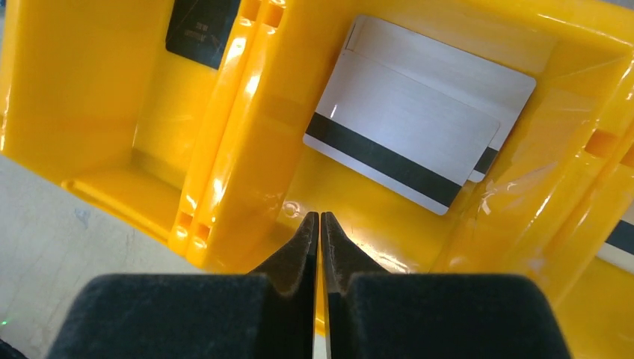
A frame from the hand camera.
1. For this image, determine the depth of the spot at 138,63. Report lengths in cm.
roughly 20.4 cm
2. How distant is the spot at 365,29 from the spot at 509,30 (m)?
roughly 0.074 m
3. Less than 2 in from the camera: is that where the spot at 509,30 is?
no
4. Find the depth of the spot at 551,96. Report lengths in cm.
roughly 13.4 cm
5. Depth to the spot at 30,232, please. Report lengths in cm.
roughly 28.0 cm
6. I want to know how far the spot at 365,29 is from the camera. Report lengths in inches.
roughly 6.4 in
